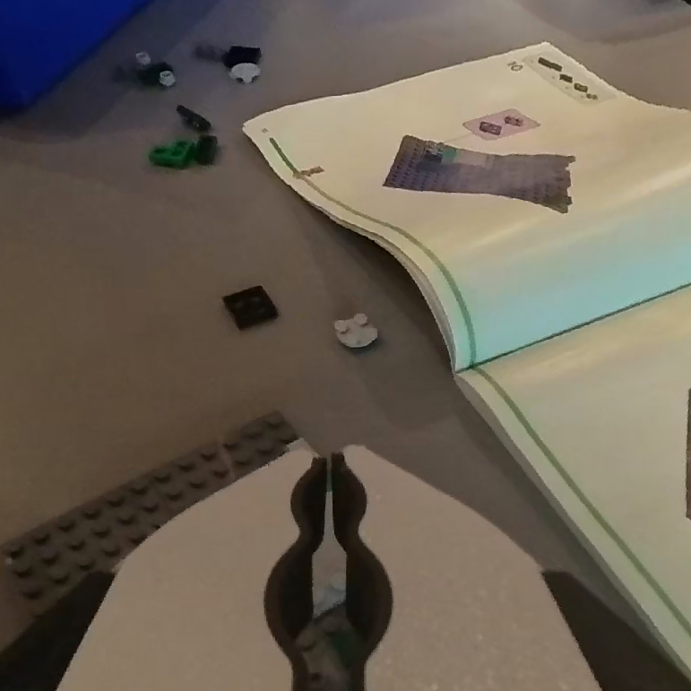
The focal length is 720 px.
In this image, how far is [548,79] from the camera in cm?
40.5

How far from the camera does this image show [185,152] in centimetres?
35.3

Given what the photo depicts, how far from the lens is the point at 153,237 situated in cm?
31.7

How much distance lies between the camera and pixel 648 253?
27.9 centimetres

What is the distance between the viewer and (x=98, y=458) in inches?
9.13

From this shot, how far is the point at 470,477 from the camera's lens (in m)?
0.226

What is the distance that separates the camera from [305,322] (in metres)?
0.278
